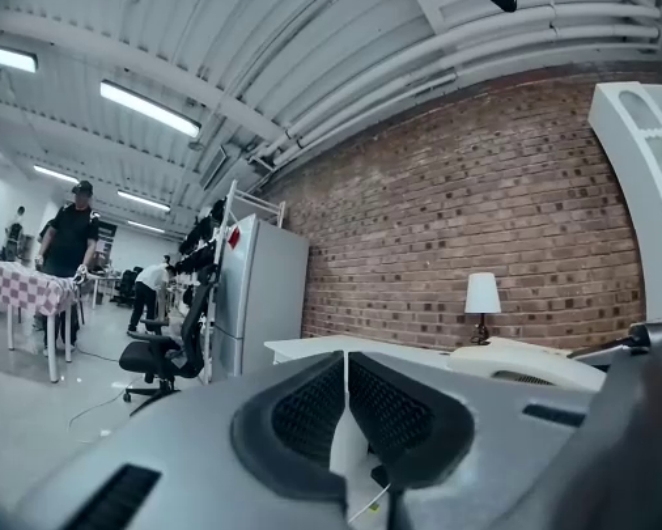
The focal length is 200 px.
1. Which is farther away in this picture, the spot at pixel (433, 176) or the spot at pixel (352, 121)?
(A) the spot at pixel (352, 121) (B) the spot at pixel (433, 176)
(A) the spot at pixel (352, 121)
2. If I'm looking through this camera, how far away is the spot at pixel (463, 151)?
(A) 54.1 centimetres (B) 96.7 centimetres
(B) 96.7 centimetres
3. Answer this for the image: the spot at pixel (449, 193) closer to the camera than the spot at pixel (226, 359)?
(A) Yes (B) No
(A) Yes
4. Which is farther out, the spot at pixel (467, 338) or the spot at pixel (251, 102)?
(A) the spot at pixel (251, 102) (B) the spot at pixel (467, 338)
(A) the spot at pixel (251, 102)
5. what's the real distance the spot at pixel (433, 176) to the spot at pixel (251, 102)
(A) 121.5 centimetres (B) 198.1 centimetres (C) 45.7 centimetres (D) 74.6 centimetres
(B) 198.1 centimetres
